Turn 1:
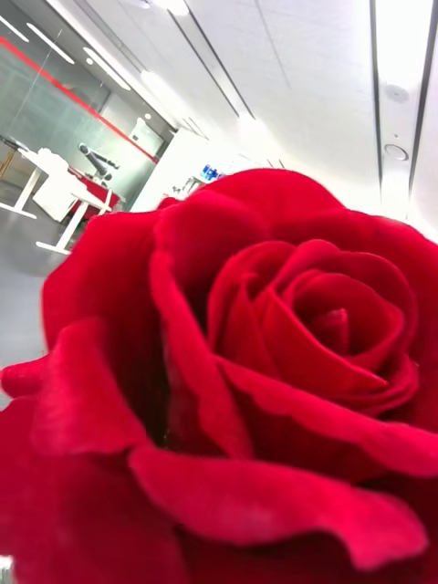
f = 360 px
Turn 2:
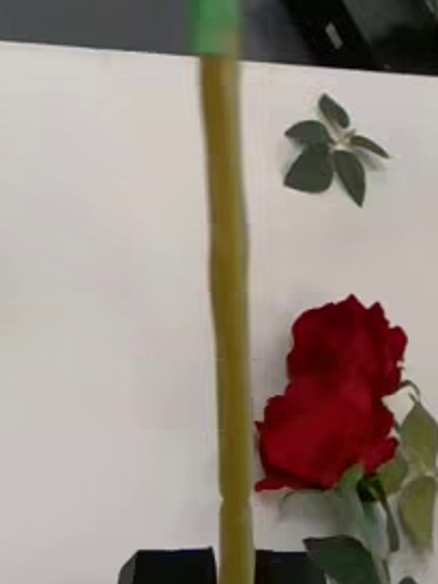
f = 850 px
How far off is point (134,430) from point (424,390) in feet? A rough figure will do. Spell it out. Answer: one foot
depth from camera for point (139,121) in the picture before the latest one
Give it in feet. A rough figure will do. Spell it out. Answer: twenty feet
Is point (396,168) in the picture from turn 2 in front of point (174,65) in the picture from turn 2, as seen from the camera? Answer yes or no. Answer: no
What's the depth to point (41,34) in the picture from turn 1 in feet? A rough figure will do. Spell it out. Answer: sixteen feet
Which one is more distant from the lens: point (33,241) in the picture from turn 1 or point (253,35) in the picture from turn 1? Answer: point (33,241) in the picture from turn 1
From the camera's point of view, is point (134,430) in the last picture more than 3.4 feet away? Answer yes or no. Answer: no
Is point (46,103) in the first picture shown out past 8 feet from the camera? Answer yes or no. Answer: yes
